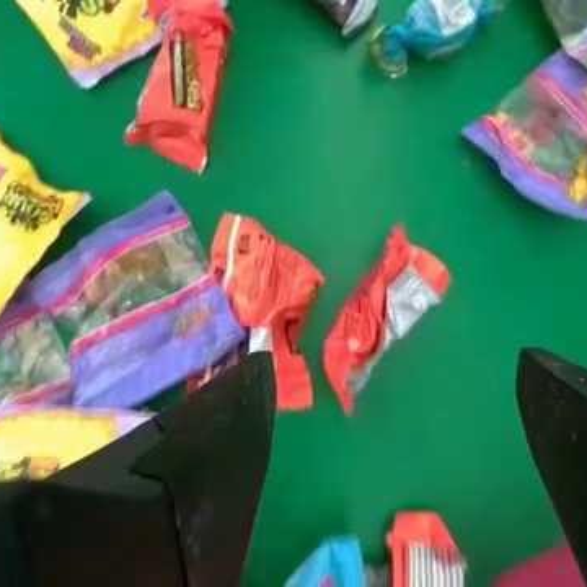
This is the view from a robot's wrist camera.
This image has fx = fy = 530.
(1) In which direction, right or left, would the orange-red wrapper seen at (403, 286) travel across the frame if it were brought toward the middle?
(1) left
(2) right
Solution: 1
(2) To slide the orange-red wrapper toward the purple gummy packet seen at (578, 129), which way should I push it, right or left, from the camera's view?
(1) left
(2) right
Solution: 2
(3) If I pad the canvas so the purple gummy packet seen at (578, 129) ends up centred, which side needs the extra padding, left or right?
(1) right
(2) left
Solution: 1
